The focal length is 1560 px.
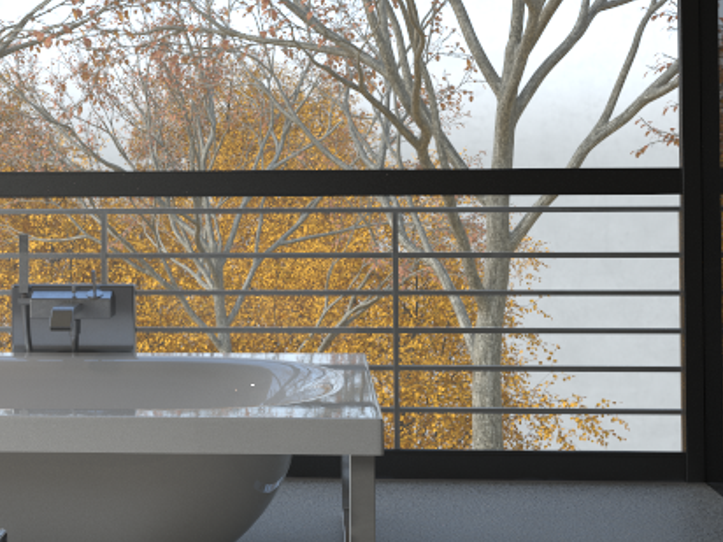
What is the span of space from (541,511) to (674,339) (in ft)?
8.55

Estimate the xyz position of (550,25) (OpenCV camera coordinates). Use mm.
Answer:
(888, -1166, 7451)

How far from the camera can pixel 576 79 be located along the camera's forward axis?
7.44 metres

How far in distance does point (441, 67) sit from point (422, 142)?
34.5 feet

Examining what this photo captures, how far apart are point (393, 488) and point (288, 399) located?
1003mm

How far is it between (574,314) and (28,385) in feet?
10.6

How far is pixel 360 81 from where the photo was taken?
16.6 meters

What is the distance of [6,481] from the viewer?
12.6 ft

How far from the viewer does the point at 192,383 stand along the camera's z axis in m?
4.73

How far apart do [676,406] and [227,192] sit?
282 centimetres

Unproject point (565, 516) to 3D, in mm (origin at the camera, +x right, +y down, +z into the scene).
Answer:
(623, 754, 5003)

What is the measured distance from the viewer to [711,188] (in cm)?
538

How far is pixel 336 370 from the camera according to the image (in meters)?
4.49

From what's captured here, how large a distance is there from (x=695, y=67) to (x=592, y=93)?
1.93 m

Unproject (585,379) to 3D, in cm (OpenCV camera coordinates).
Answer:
(100, 48, 727)

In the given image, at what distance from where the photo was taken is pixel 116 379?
15.5 feet

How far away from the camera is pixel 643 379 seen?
7379 mm

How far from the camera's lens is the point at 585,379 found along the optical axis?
23.9ft
